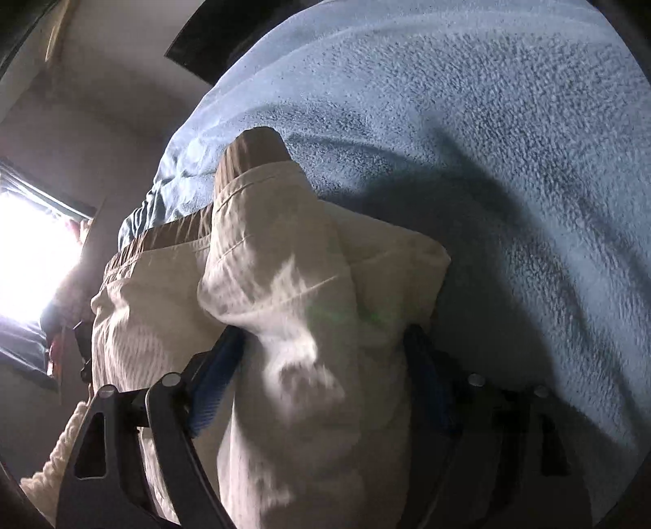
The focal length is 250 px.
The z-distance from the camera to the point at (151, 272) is 16.1 cm.
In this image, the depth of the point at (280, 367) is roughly 8.4 cm.
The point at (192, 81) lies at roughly 119.2 cm from the camera.
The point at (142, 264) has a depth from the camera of 16.6 cm.
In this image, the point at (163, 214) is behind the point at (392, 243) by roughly 33.4 cm.
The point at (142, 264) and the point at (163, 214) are 34.1 cm apart.
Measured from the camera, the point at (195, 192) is 31.9 cm away.
